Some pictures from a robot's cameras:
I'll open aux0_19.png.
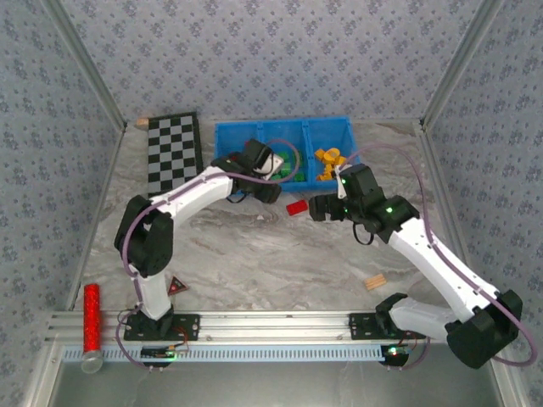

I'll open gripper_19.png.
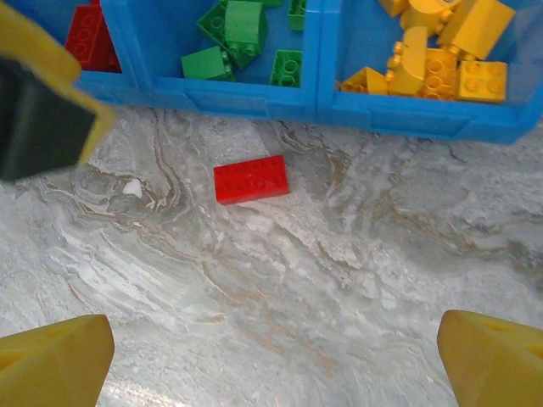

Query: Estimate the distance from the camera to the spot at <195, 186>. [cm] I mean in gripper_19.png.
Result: 31.7
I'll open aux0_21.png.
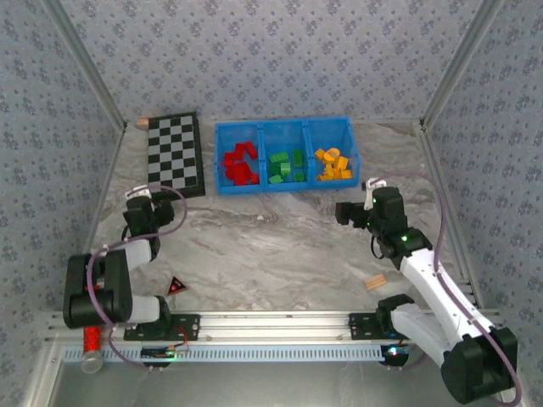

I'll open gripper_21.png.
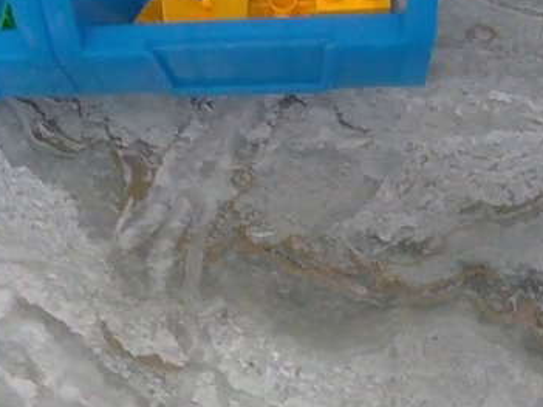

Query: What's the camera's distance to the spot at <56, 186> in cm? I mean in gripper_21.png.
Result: 28.1
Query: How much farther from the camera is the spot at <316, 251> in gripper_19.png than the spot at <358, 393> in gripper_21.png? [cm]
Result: 4.9
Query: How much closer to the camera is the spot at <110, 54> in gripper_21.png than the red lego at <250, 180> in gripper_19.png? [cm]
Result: 4.8
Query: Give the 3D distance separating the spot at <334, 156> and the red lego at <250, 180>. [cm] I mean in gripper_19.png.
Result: 8.0
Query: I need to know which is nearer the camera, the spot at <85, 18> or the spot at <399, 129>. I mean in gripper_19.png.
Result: spot at <399, 129>
